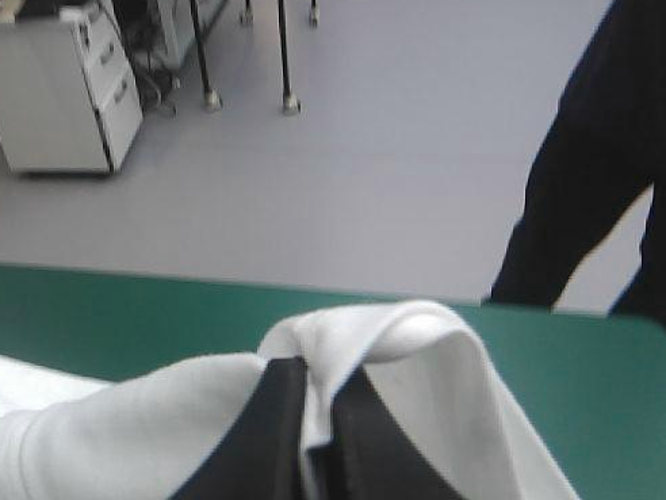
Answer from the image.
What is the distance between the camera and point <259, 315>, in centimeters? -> 85.2
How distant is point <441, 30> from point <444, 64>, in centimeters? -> 38.7
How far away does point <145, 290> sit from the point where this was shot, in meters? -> 0.888
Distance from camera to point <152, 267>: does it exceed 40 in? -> Yes.
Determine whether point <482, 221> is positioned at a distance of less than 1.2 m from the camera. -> No.
